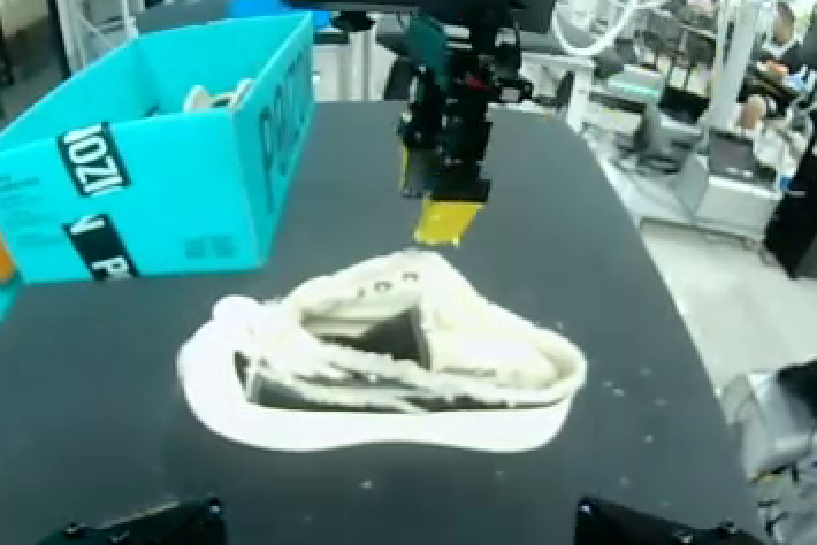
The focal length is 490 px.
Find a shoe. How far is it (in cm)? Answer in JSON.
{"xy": [387, 382], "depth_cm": 25.5}
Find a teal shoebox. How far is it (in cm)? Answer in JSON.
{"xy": [104, 185], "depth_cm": 33.9}
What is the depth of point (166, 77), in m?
0.61
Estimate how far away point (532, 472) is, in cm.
30.3
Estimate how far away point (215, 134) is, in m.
0.32
